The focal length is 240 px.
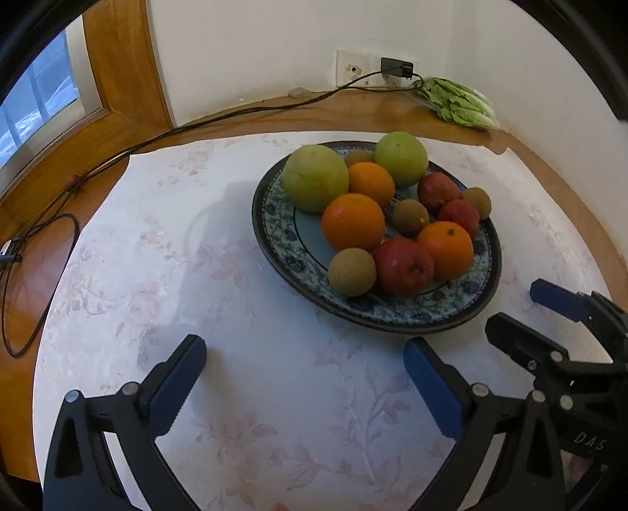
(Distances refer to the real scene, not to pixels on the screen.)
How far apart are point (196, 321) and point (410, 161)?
17.3 cm

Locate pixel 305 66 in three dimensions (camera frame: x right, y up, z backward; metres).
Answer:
(0.002, 0.379, -0.339)

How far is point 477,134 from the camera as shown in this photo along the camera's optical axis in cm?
31.8

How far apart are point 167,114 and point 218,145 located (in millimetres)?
163

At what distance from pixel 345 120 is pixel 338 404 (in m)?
0.335

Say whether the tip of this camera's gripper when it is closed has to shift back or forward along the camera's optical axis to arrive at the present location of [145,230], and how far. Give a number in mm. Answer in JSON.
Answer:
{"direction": "forward", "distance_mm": 29}

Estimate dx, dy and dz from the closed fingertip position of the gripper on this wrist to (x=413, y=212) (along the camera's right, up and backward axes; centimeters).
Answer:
(6.7, 6.8, -0.3)

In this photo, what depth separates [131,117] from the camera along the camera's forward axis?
0.244 metres

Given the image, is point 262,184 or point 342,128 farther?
point 342,128

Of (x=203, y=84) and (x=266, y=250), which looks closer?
(x=266, y=250)

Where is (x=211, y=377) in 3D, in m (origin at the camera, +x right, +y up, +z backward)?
(-0.045, -0.053, -0.103)

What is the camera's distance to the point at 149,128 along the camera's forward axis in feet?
0.909

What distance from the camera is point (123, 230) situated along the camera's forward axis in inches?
6.36

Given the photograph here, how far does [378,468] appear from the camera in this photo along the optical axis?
0.077m

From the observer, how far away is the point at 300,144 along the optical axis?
0.239m

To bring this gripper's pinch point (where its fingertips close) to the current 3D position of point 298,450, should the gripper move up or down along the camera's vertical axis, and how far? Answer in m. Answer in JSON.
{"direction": "down", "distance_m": 0.046}

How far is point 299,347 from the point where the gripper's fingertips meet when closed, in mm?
18

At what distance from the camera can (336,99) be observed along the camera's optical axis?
353 mm

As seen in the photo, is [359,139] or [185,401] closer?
[185,401]

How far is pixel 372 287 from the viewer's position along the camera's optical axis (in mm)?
121

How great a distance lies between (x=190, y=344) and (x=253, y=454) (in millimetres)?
58

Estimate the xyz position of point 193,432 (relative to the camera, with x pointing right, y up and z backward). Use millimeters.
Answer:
(-52, -78, -86)

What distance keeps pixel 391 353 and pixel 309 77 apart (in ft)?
1.576

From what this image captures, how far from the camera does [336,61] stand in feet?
1.142

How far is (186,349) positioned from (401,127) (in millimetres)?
365

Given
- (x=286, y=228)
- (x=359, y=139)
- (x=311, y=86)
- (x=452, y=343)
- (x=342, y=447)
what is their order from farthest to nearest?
(x=311, y=86) → (x=359, y=139) → (x=286, y=228) → (x=452, y=343) → (x=342, y=447)

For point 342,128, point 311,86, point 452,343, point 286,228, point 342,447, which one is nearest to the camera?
point 342,447
